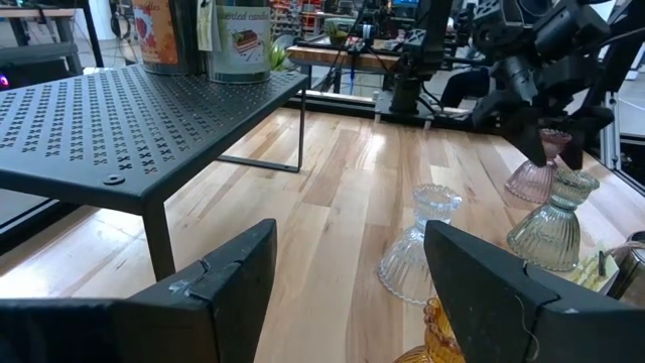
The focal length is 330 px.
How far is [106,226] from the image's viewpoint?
0.356 metres

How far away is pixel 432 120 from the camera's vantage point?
0.737 m

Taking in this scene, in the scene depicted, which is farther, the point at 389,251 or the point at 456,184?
the point at 456,184

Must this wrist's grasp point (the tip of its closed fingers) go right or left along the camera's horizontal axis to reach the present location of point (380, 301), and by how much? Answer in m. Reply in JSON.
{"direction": "right", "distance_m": 0.039}

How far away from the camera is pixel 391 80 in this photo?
727mm

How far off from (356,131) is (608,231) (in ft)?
1.431

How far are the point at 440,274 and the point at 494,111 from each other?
43.5 cm

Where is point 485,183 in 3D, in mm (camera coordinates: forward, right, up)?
(510, 251, 2)

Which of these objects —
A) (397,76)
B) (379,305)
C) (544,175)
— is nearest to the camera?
(379,305)

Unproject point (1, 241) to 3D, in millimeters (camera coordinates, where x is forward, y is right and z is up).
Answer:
(319, -320, -57)

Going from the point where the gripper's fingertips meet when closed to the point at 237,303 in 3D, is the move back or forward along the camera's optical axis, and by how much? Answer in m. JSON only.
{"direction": "back", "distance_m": 0.039}

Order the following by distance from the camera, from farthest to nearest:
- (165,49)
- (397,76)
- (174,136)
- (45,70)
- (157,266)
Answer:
(45,70) → (397,76) → (165,49) → (174,136) → (157,266)

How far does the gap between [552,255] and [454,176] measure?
204 mm

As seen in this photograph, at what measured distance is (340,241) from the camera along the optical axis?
36.1 cm

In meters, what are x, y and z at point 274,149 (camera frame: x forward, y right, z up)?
(0.568, -0.088, 0.060)

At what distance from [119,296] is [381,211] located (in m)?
0.291

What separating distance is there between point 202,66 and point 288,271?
27.4 centimetres

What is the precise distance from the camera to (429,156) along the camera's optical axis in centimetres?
59.1

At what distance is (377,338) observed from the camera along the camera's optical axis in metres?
0.257

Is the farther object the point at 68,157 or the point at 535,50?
the point at 535,50

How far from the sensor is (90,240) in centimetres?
33.5

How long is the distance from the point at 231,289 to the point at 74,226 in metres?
0.384

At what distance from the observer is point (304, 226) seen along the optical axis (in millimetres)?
381

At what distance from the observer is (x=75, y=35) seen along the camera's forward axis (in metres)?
2.401

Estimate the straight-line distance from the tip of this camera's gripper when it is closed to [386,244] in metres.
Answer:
0.262

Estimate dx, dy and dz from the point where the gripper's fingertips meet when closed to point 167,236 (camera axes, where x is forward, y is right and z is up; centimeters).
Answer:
(8.0, -10.2, -1.1)

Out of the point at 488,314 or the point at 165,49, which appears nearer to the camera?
the point at 488,314
